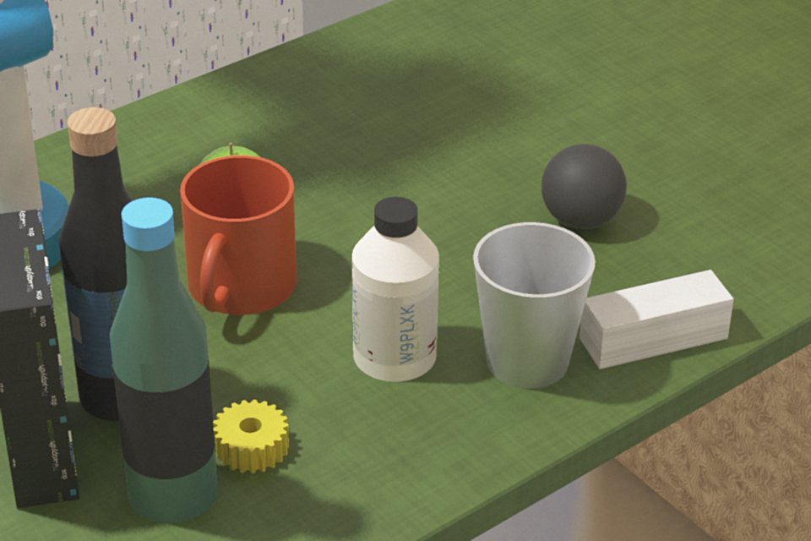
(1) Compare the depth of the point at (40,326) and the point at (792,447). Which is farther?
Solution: the point at (792,447)
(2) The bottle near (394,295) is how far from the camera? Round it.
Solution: 1.3 meters
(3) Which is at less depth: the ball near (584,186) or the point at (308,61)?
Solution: the ball near (584,186)
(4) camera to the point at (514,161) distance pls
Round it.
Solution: 1.6 meters
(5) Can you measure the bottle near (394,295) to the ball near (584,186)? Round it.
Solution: 0.2 meters
